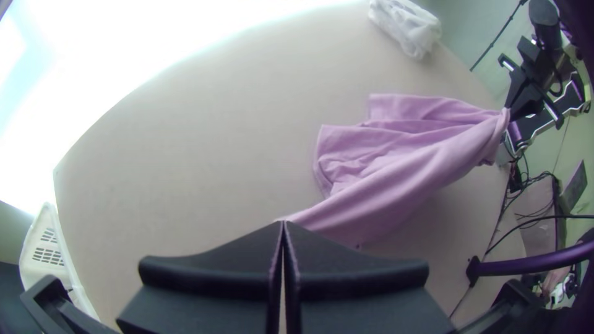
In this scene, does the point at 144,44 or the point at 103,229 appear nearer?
the point at 103,229

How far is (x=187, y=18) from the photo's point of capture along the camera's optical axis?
0.43 meters

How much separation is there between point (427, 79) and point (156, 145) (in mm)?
618

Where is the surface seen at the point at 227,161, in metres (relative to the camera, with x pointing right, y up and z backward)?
(-0.081, 0.015, -0.311)

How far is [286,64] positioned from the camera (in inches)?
15.30

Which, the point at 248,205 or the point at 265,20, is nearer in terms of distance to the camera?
the point at 248,205

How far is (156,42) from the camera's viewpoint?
428 millimetres

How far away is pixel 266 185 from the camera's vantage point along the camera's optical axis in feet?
0.99

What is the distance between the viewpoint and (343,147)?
0.32m

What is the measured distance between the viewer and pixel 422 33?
14.20 inches

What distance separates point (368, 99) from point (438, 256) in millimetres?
316

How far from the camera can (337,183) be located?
29.2 centimetres

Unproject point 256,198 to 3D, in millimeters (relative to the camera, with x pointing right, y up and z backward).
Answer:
(-36, -38, -294)

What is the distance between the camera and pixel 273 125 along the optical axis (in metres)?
0.34

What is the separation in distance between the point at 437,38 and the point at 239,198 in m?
0.77

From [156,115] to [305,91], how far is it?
28.1 cm

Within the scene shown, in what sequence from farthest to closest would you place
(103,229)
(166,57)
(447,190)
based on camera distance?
1. (166,57)
2. (447,190)
3. (103,229)

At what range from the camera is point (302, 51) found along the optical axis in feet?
1.33

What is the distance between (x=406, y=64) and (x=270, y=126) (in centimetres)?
39.9

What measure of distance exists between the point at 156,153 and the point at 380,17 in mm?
628

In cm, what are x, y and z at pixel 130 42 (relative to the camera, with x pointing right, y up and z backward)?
(-39.5, 33.4, -37.3)

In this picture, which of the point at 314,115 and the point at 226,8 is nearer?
the point at 314,115

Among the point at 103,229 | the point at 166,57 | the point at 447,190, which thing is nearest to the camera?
the point at 103,229
